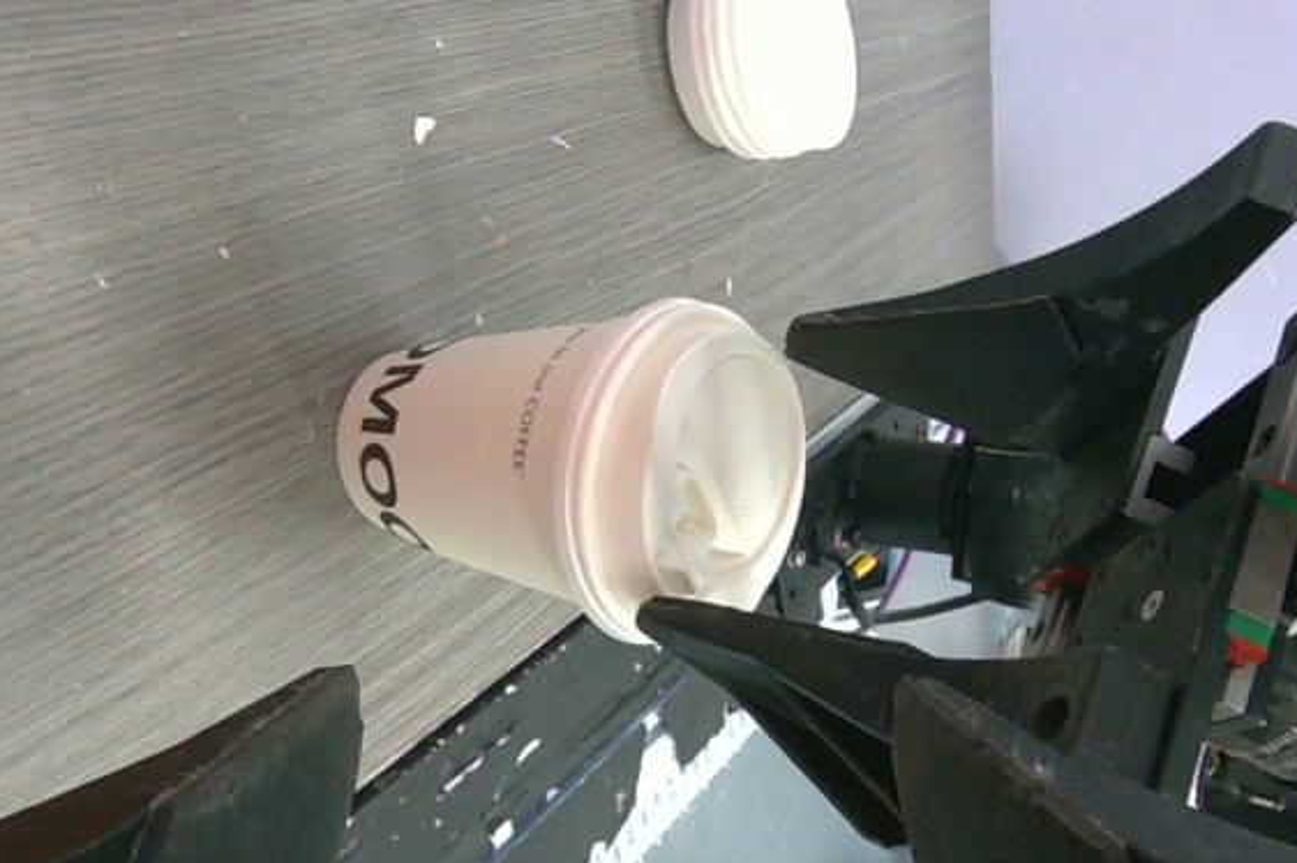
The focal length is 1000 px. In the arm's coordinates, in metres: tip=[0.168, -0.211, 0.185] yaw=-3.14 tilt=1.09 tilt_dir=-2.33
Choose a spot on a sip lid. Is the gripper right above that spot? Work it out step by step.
Sip lid: at (758, 51)
Spot straight below the gripper: (88, 557)
Gap right in the image ≈ 0.242 m
Gap up in the image ≈ 0.170 m
Image right, in the arm's axes = (cos(yaw), sin(yaw)) = (cos(-3.14), sin(-3.14)) = (-1.000, -0.002)
Image up, in the arm's axes = (-sin(yaw), cos(yaw)) = (0.002, -1.000)
Move = gap right × image right + gap up × image up = 0.242 × (-1.000, -0.002) + 0.170 × (0.002, -1.000) = (-0.242, -0.170) m
Target = tip + move = (0.168, -0.211) + (-0.242, -0.170) = (-0.074, -0.381) m
Distance to move = √((-0.242)² + (-0.170)²) = 0.296 m
Lined up (within 0.02 m)? 0.296 ≥ 0.02, so no
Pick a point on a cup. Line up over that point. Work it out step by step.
Cup: at (580, 455)
Spot straight below the gripper: (88, 557)
Gap right in the image ≈ 0.064 m
Gap up in the image ≈ 0.027 m
Image right, in the arm's axes = (cos(yaw), sin(yaw)) = (cos(-3.14), sin(-3.14)) = (-1.000, -0.002)
Image up, in the arm's axes = (-sin(yaw), cos(yaw)) = (0.002, -1.000)
Move = gap right × image right + gap up × image up = 0.064 × (-1.000, -0.002) + 0.027 × (0.002, -1.000) = (-0.064, -0.027) m
Target = tip + move = (0.168, -0.211) + (-0.064, -0.027) = (0.104, -0.238) m
Distance to move = √((-0.064)² + (-0.027)²) = 0.069 m
Lined up before moving (within 0.02 m)? 0.069 ≥ 0.02, so no
